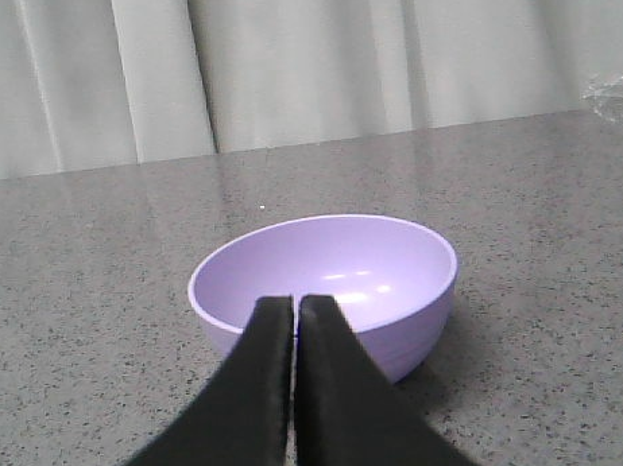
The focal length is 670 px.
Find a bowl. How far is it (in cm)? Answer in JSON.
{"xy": [389, 270], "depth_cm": 37.5}
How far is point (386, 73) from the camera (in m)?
0.78
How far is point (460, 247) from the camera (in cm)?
47.1
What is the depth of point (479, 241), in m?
0.47
